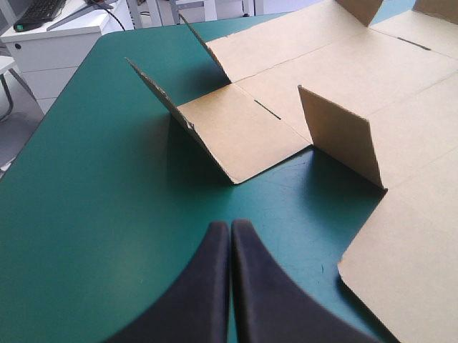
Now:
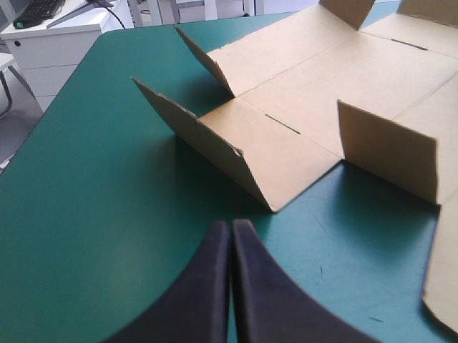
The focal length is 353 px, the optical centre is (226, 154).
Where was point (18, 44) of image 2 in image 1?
[19, 47]
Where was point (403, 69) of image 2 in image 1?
[407, 66]
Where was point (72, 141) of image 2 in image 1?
[74, 142]
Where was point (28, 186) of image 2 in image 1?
[30, 187]
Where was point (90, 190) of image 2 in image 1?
[92, 191]
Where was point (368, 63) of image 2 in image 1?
[371, 60]
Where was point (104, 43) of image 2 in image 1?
[105, 44]
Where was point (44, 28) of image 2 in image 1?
[45, 30]
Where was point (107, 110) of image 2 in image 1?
[109, 110]
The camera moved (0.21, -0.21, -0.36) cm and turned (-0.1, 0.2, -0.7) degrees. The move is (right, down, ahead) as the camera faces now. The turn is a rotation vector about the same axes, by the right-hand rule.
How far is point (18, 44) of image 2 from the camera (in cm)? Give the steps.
In image 1: (19, 47)
Lens distortion: small
Without the rotation = (19, 47) rotated by (0.1, -0.2, 0.7) degrees = (19, 44)
Parallax in x = 19 - 18 = 1 px, too small to triangulate
Depth by eye: about 140.4 cm
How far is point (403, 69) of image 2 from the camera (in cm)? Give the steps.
In image 1: (407, 66)
Lens distortion: small
Without the rotation = (407, 66) rotated by (0.1, -0.2, 0.7) degrees = (407, 68)
Parallax in x = 407 - 403 = 4 px, too small to triangulate
Depth by eye: about 50.1 cm
